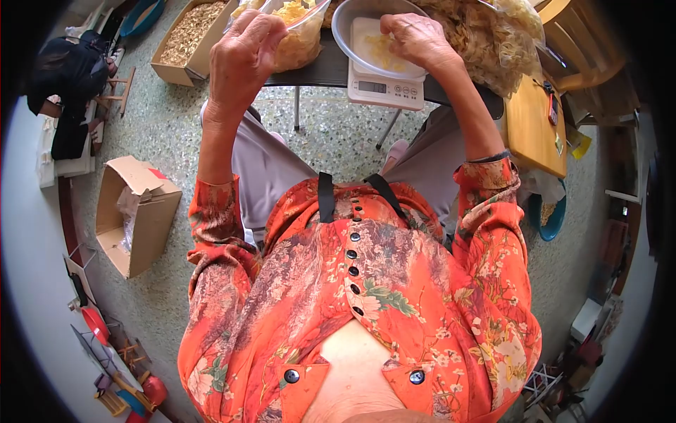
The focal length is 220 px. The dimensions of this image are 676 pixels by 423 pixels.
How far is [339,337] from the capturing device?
0.16 m

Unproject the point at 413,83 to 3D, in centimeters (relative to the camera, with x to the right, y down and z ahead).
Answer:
(14.0, -22.0, 32.3)

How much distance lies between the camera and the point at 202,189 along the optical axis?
250 mm

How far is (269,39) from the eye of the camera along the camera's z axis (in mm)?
179

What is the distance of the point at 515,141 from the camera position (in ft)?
1.46

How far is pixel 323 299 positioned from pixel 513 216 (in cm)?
25.2

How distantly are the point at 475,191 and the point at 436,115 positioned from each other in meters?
0.28

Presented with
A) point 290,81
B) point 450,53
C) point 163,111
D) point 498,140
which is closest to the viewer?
point 450,53

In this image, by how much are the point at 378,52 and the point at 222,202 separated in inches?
13.30

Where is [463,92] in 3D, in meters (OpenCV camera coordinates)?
(0.158, -0.140, 0.204)

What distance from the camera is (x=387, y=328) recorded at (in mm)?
162

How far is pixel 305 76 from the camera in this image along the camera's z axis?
1.108ft

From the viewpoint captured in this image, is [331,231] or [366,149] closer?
[331,231]

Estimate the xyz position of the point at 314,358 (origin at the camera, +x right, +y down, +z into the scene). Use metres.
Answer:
(-0.016, 0.118, 0.138)

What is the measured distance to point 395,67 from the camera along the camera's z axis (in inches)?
11.59

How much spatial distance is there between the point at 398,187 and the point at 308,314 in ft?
1.12

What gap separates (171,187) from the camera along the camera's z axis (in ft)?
2.60

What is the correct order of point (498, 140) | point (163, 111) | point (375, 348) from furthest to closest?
point (163, 111) → point (498, 140) → point (375, 348)

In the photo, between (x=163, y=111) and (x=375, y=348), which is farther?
(x=163, y=111)

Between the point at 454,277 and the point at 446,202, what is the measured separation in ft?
0.79

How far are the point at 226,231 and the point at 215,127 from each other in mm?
164

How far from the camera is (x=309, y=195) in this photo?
0.45 metres

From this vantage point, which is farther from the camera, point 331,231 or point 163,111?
point 163,111
